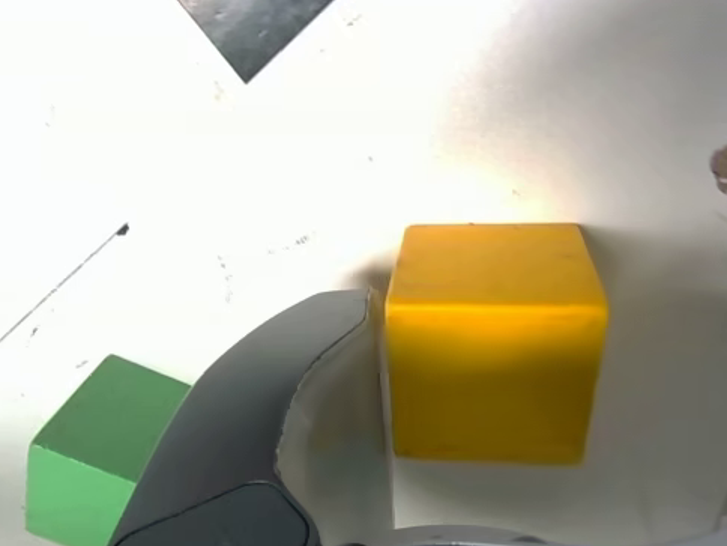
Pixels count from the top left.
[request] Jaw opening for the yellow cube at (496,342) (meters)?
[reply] 0.039 meters.
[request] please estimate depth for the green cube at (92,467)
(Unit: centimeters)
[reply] 14.7 centimeters.
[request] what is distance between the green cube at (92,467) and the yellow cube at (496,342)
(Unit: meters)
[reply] 0.106 meters.
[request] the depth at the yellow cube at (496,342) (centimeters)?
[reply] 10.7 centimeters.
